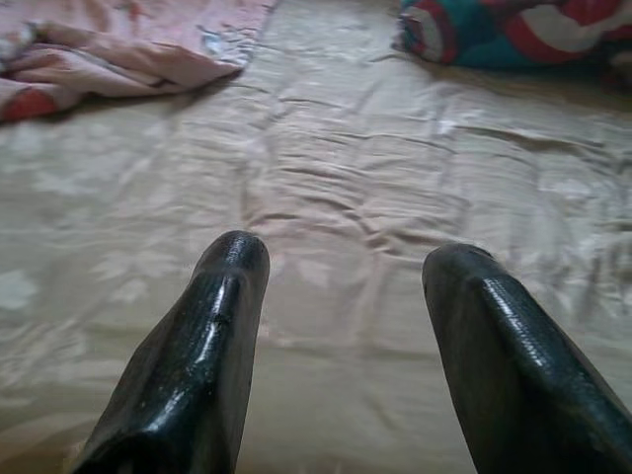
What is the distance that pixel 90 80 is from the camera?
1.813 feet

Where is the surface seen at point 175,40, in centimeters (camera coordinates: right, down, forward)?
(-26.3, -36.6, 73.6)

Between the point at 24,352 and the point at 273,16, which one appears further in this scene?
the point at 273,16

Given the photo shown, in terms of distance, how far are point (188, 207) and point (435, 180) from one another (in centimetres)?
34.0

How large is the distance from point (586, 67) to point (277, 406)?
102.0 centimetres

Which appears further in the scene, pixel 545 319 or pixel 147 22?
pixel 147 22

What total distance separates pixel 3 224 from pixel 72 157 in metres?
0.125

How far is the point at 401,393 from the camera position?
0.328 metres

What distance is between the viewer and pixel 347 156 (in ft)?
1.904

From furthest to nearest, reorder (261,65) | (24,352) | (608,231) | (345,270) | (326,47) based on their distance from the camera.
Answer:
(326,47)
(261,65)
(608,231)
(345,270)
(24,352)

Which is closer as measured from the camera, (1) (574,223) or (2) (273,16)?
(1) (574,223)

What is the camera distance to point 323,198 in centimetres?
49.9

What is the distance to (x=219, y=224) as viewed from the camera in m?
0.442

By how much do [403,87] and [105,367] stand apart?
70.5 cm

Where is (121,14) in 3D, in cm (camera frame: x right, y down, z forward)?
(-38.3, -44.0, 77.8)

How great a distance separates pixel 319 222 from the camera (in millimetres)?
466

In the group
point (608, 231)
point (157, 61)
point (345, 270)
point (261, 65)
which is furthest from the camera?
point (261, 65)

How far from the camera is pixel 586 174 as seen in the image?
0.642 metres

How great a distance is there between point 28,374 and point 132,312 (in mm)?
83

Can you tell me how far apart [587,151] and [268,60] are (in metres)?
0.610

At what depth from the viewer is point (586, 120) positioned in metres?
0.785

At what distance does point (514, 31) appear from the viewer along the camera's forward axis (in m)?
0.819

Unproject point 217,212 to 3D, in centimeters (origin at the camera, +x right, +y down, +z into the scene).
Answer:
(-11.3, -2.8, 45.4)
